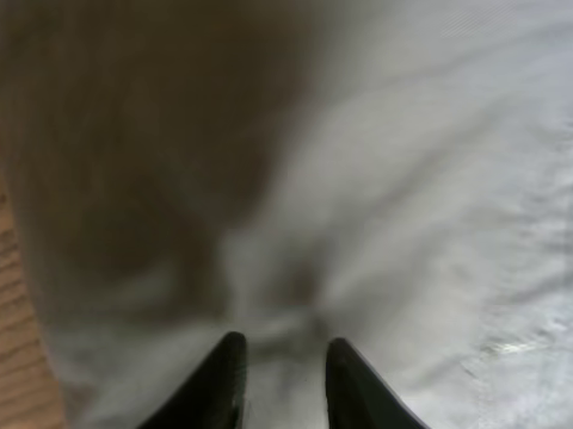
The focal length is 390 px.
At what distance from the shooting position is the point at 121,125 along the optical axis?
97 millimetres

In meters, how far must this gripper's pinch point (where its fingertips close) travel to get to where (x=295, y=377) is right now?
0.051

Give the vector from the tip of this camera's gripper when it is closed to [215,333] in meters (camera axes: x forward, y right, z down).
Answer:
(0.030, -0.023, 0.005)

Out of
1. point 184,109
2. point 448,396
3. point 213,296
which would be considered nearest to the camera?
point 184,109

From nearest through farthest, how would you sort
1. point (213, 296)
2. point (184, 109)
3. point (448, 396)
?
1. point (184, 109)
2. point (213, 296)
3. point (448, 396)

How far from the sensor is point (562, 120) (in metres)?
0.120

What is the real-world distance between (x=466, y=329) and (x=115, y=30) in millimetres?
151

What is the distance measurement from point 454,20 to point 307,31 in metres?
0.039

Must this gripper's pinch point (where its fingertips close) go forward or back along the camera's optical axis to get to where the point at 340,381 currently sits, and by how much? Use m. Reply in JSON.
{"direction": "back", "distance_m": 0.023}

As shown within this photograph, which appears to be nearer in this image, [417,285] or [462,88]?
[462,88]

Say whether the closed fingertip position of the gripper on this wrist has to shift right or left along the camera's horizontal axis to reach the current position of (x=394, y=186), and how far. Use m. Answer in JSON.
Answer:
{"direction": "right", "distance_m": 0.034}

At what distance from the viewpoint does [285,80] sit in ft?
0.329

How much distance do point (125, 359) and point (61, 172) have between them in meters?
0.062

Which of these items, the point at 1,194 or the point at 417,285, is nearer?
the point at 1,194

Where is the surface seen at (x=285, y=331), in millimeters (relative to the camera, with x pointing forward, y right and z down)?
(131, 0, 40)

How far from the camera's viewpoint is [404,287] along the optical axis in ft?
0.442

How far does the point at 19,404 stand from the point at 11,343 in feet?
0.089

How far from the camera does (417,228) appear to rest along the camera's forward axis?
12.7 cm

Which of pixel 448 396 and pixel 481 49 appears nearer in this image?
pixel 481 49

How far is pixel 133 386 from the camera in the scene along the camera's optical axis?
129 millimetres

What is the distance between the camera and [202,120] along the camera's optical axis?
0.331 feet

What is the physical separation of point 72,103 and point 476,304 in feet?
0.482

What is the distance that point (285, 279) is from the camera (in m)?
0.124

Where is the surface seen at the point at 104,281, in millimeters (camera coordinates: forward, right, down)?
(111, -52, 19)

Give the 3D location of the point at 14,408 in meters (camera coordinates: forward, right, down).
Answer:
(0.134, -0.094, 0.067)

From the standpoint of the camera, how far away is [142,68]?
0.093 metres

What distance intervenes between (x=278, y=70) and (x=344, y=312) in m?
0.082
